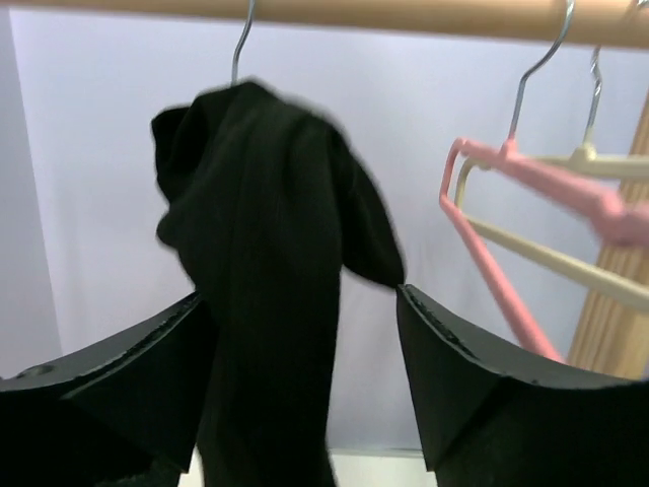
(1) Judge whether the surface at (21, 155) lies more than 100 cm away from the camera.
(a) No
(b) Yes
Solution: a
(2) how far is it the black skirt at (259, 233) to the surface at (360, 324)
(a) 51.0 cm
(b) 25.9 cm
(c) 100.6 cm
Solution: a
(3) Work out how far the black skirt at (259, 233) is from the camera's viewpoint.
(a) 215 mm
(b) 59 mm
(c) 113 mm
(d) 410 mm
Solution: c
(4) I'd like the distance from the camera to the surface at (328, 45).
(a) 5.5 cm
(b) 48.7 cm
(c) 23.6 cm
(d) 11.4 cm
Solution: b
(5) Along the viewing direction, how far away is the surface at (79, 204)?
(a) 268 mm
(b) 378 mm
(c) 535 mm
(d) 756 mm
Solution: c
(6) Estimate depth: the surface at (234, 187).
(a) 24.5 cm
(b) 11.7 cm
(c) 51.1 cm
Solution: b
